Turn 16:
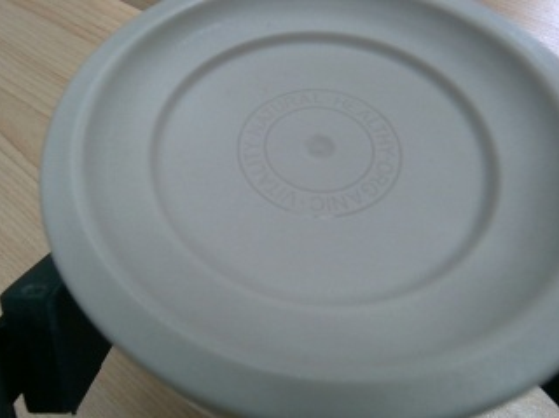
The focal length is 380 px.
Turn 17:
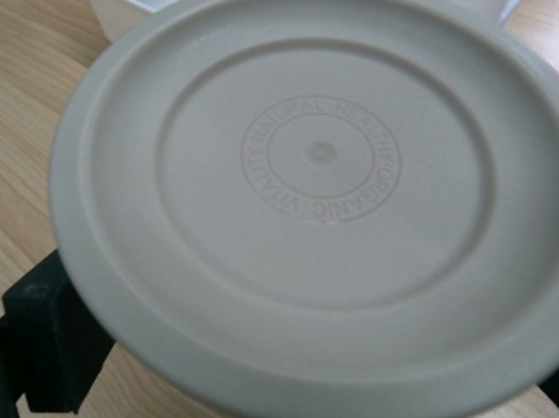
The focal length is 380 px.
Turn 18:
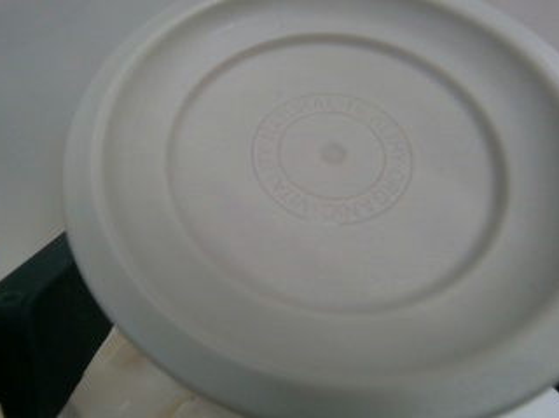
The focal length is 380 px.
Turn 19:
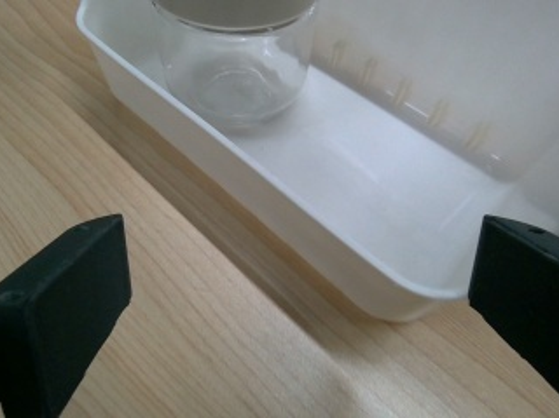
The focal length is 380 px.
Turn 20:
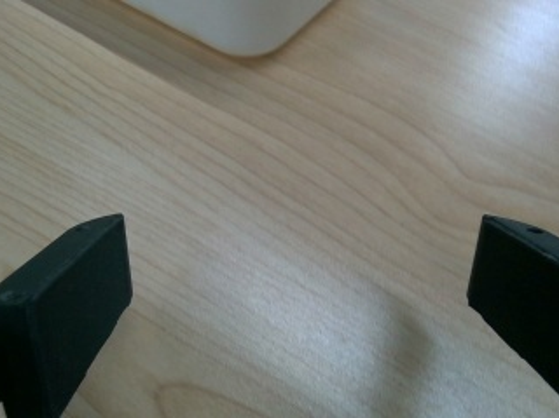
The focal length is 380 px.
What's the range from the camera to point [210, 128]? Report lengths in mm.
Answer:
145
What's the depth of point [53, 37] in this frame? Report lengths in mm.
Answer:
165
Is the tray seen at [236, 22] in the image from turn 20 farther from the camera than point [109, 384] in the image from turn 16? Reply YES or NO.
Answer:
YES
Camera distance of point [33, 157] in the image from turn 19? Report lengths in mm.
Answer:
198
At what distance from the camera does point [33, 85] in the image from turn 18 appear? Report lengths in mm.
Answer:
85
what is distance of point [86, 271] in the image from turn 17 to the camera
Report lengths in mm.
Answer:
60
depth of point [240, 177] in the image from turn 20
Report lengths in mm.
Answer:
135
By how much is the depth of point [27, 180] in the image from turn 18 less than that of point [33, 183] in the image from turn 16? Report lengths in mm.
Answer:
57
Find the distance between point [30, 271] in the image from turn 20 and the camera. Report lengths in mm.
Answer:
62
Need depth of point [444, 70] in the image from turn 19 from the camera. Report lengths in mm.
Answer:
211
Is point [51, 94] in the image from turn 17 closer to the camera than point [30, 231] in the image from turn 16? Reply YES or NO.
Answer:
NO
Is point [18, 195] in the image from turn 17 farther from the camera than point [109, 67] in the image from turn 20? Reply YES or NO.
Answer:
YES
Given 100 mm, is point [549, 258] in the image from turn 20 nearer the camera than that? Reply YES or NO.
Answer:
YES
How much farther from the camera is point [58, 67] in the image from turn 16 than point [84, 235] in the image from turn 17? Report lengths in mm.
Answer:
124
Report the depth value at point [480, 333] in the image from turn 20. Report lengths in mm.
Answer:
114
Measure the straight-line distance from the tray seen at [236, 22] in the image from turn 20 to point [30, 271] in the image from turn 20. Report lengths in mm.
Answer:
122
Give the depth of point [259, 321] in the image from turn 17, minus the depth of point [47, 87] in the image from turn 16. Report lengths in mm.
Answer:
-117
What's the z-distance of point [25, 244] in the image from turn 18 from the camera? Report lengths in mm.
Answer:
99
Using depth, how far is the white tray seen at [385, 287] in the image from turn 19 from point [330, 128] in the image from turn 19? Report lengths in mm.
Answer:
122
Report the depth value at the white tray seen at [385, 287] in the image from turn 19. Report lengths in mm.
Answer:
128
